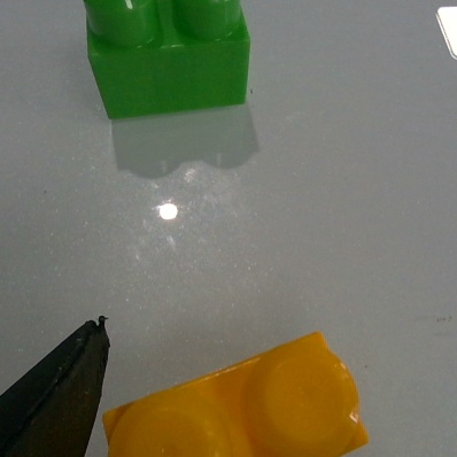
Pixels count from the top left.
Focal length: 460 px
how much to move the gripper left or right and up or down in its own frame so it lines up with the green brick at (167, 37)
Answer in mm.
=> The alignment correction needed for the green brick at (167, 37) in gripper coordinates is 36 mm left and 41 mm up.
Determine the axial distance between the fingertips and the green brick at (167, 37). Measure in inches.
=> Depth-wise, along the approach, the green brick at (167, 37) lies in front of the fingers by 4.3 in.
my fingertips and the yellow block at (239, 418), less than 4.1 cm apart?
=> yes
